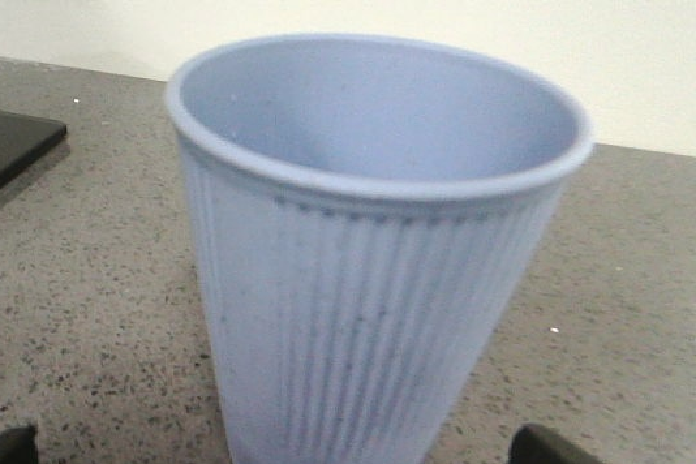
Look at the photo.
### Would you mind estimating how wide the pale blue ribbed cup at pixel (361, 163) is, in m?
roughly 0.066 meters

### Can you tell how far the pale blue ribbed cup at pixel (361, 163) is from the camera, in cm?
roughly 15.1 centimeters

